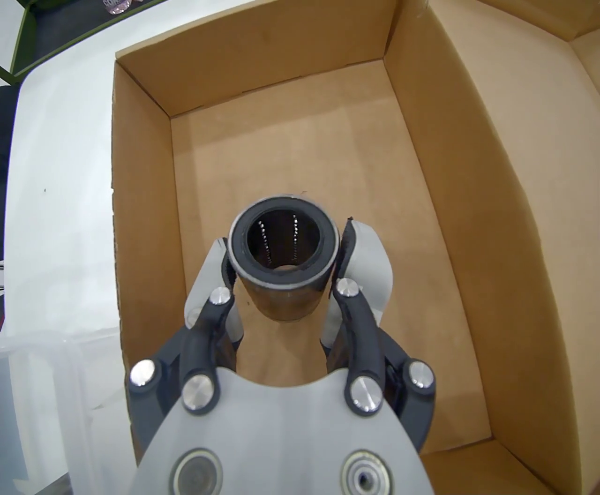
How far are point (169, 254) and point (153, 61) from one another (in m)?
0.142

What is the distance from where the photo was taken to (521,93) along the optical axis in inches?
4.55

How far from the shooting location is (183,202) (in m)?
0.192

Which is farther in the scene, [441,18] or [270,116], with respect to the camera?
[270,116]

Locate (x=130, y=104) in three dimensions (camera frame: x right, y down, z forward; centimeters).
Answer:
(-12.0, -9.7, 15.8)

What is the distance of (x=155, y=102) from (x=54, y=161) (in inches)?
5.83

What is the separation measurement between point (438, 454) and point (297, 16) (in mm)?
312

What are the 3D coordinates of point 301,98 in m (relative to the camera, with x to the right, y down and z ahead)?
(0.007, -0.121, 0.192)

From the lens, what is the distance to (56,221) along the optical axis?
0.213 m

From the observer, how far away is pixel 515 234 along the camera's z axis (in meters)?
0.104

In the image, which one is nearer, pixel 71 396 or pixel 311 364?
pixel 311 364

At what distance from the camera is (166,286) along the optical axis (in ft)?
0.509

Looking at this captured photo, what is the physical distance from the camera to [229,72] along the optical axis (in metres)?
0.177

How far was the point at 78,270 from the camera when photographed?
20.0cm

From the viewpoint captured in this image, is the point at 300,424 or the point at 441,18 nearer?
the point at 300,424

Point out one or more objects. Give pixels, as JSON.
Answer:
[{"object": "dark metal cylinder", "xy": [284, 299]}]

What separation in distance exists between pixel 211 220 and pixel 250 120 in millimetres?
95

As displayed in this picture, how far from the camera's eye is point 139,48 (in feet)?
0.473
